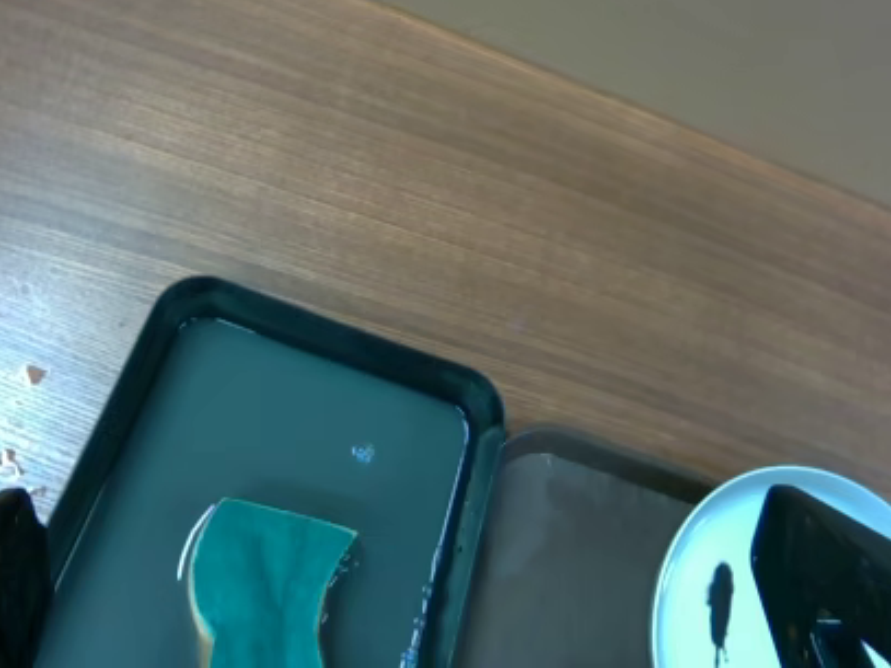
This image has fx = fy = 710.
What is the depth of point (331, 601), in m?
0.34
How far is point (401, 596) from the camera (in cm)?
35.1
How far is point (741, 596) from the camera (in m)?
0.37
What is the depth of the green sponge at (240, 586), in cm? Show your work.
Actual span: about 6.2 cm
Endpoints: (188, 572), (321, 609)
Span in the image = sqrt((321 - 188)^2 + (609 - 572)^2) = 138 px
Distance from the camera = focal length * actual span / span in the image = 710 * 6.2 / 138 = 31.9 cm
